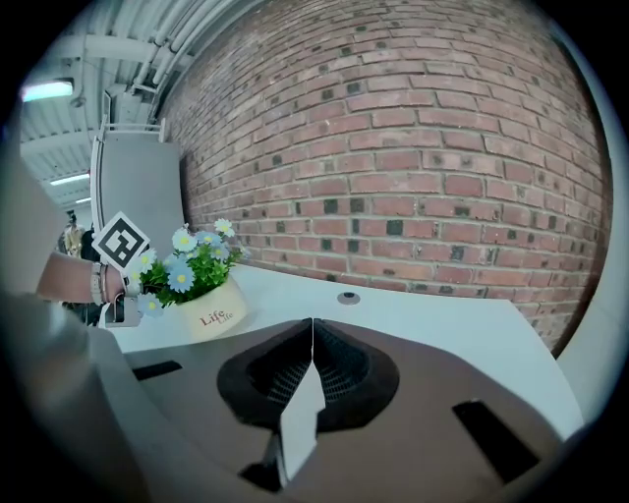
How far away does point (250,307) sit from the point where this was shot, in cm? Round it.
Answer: about 36 centimetres
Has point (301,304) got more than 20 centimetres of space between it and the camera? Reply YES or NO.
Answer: YES
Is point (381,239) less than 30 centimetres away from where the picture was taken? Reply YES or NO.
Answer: NO
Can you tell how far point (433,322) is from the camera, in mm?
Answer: about 250 millimetres
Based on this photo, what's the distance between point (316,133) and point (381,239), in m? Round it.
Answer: about 0.37 metres
